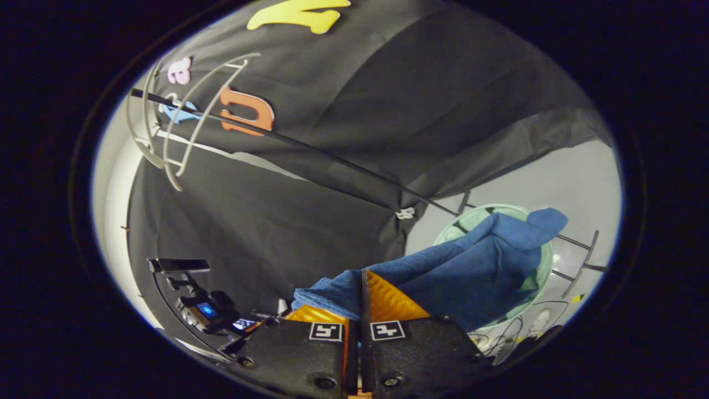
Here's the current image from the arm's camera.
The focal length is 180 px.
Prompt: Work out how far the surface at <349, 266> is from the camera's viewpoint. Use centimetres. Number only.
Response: 110.6

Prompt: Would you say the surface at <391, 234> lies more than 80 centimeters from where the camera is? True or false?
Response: True

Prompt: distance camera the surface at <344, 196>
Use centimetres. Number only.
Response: 98.9

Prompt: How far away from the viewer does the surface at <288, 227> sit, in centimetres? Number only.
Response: 104.5

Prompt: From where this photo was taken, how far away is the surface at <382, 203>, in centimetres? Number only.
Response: 110.5

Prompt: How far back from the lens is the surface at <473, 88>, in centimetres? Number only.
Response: 35.6

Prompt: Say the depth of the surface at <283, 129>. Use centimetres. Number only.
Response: 62.7

